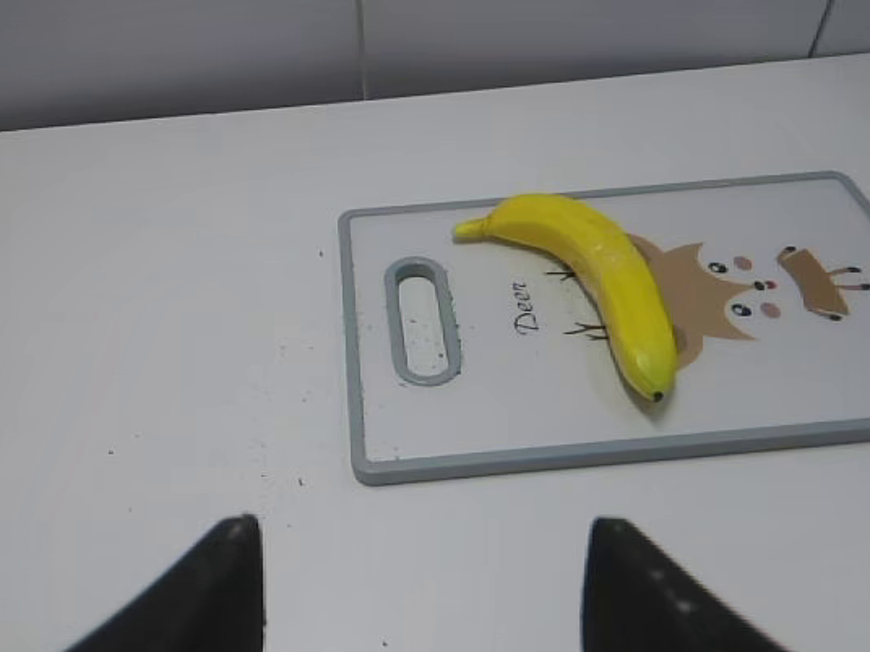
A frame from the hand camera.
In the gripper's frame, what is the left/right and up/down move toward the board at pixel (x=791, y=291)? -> 22.8 cm to the right, then 5.8 cm down.
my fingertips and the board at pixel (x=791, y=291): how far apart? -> About 43.8 cm.
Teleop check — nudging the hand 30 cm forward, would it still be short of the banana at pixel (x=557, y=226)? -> Yes.
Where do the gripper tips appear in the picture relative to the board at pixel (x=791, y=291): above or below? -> Below.
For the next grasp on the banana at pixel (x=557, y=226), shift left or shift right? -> Right.
